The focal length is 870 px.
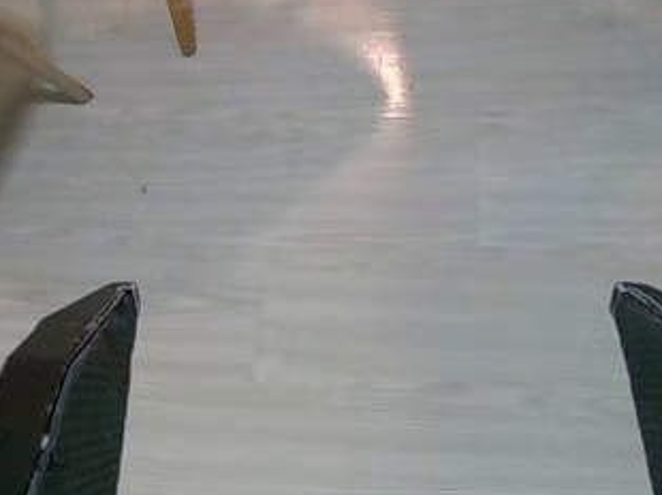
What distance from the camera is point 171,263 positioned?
0.969 meters

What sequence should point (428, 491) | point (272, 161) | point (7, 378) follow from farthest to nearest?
point (272, 161) → point (428, 491) → point (7, 378)

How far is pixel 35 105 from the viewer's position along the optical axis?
1.127 metres

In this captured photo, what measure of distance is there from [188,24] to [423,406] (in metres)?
0.582

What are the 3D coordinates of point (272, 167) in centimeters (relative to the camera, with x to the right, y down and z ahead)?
(-6.8, -9.5, 101.2)

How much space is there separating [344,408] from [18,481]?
80.3 cm

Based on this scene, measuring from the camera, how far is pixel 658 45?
3.296 ft

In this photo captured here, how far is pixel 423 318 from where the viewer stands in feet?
2.918

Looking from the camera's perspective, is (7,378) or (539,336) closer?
(7,378)

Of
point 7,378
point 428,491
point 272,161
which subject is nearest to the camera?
point 7,378

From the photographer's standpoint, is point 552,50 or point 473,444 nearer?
point 473,444

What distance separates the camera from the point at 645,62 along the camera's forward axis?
0.994 metres

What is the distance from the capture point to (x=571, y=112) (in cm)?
97.8

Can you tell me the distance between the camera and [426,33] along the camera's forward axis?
42.55 inches

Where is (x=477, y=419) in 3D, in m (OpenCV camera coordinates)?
(0.138, 0.161, 0.836)

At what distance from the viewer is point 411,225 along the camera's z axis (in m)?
0.943

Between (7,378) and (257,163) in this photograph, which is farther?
(257,163)

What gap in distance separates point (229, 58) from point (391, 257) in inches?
14.61

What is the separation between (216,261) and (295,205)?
10.8 cm

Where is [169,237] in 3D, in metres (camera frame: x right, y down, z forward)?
(-0.182, -0.012, 0.986)

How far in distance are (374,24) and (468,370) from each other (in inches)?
18.90

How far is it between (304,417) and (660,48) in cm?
58.4

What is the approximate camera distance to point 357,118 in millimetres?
1028
